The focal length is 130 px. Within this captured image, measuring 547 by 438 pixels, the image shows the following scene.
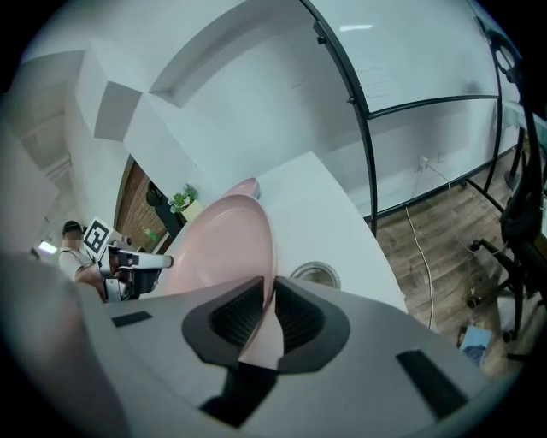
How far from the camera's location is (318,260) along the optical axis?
0.16m

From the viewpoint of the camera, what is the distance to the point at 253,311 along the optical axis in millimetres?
88

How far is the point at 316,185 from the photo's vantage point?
298 mm

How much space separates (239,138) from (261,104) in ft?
0.70

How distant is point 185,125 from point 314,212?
2.708 feet

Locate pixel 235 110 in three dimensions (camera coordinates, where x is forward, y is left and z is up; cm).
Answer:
(55.5, 19.5, 55.0)

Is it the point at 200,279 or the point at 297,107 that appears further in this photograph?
the point at 297,107

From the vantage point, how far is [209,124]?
1.974ft

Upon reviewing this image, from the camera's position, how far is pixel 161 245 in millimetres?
1203

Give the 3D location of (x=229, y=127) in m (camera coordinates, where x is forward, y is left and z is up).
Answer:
(0.611, 0.238, 0.487)

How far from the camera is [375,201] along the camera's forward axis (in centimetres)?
47.4

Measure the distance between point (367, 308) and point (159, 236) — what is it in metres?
1.83

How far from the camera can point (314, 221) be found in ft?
0.72

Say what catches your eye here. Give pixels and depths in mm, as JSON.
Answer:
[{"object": "round metal grommet", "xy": [315, 276], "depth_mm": 153}, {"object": "plate", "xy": [218, 244], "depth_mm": 198}]

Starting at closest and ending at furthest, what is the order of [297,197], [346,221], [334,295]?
[334,295] → [346,221] → [297,197]

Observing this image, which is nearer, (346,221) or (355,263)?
(355,263)

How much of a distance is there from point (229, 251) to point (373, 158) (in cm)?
51.7

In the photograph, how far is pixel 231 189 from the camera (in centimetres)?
51.6
